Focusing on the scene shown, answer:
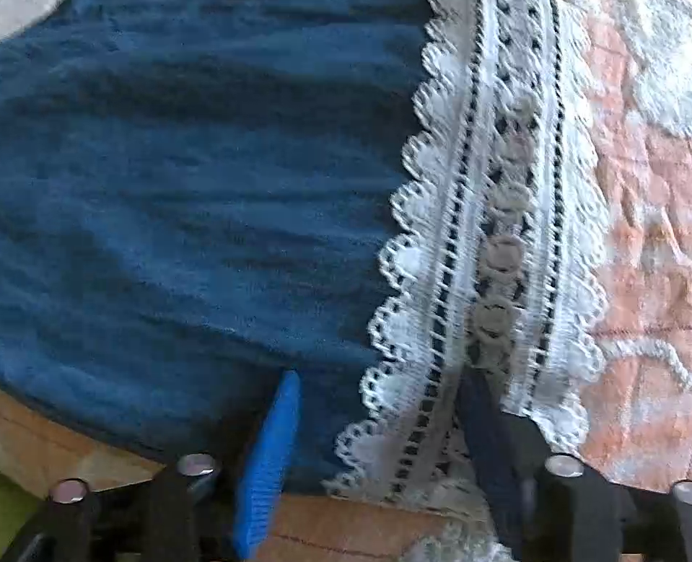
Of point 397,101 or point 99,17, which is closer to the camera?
point 397,101

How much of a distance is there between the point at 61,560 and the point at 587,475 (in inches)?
3.64

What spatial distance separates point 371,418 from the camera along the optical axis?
0.388 feet

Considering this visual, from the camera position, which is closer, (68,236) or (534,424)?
(534,424)

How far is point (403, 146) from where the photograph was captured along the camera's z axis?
14.3cm

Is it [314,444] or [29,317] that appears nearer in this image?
[314,444]

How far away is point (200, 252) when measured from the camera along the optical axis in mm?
141

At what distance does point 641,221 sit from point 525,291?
68 mm

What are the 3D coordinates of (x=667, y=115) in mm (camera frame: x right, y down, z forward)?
(154, -80, 162)

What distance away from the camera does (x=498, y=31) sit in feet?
0.472

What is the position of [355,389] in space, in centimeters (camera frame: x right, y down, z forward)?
(0.2, 3.0, 12.0)

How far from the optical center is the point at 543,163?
0.130 m

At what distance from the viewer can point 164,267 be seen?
14.0 centimetres

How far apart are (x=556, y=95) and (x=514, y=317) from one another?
87 millimetres

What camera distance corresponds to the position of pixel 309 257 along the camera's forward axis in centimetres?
13.6

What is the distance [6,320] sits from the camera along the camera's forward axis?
0.140 meters

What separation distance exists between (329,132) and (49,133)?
0.137 metres
